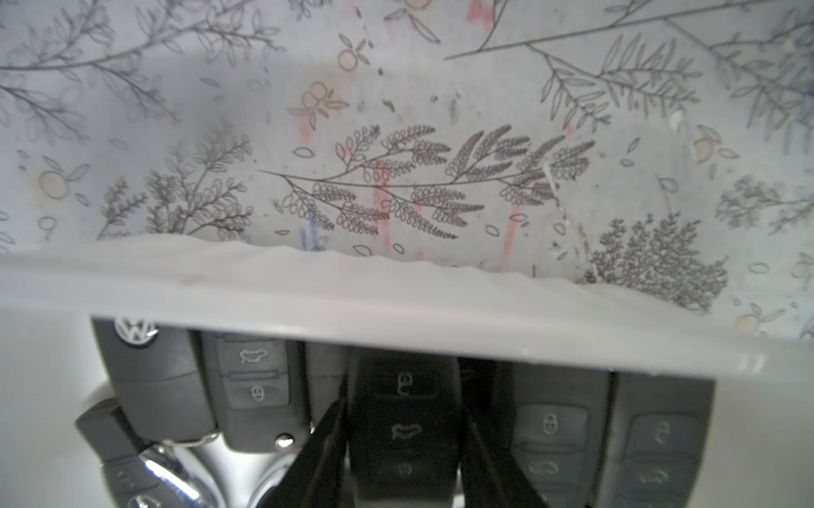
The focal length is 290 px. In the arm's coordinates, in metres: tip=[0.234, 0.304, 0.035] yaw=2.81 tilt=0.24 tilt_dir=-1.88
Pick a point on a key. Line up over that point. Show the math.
Key: pixel (402, 422)
Going straight down, the gripper lands at: (404, 416)
Error right in the image ≈ 0.000 m
Error up in the image ≈ 0.010 m (measured parallel to the ground, though from here the point appears below the landing spot)
Image right, in the arm's axes = (cos(yaw), sin(yaw)) = (cos(2.81), sin(2.81)) = (-0.946, 0.326)
Image up, in the arm's axes = (-sin(yaw), cos(yaw)) = (-0.326, -0.946)
Move = error right · image right + error up · image up = 0.000 · (-0.946, 0.326) + 0.010 · (-0.326, -0.946) = (-0.003, -0.009) m
Target = tip + move = (0.234, 0.304) + (-0.003, -0.009) = (0.231, 0.295) m
Length of the move = √((-0.003)² + (-0.009)²) = 0.009 m
Lined up before moving (within 0.02 m)? 0.009 < 0.02, so yes
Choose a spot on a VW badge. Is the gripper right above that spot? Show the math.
VW badge: pixel (136, 328)
Going straight down, the gripper lands at: (404, 416)
Error right in the image ≈ -0.085 m
Error up in the image ≈ 0.028 m
Image right, in the arm's axes = (cos(yaw), sin(yaw)) = (cos(2.81), sin(2.81)) = (-0.946, 0.326)
Image up, in the arm's axes = (-sin(yaw), cos(yaw)) = (-0.326, -0.946)
Move = error right · image right + error up · image up = -0.085 · (-0.946, 0.326) + 0.028 · (-0.326, -0.946) = (0.071, -0.054) m
Target = tip + move = (0.234, 0.304) + (0.071, -0.054) = (0.305, 0.250) m
Length of the move = √(0.071² + (-0.054)²) = 0.089 m
Lined up (within 0.02 m)? 0.089 ≥ 0.02, so no
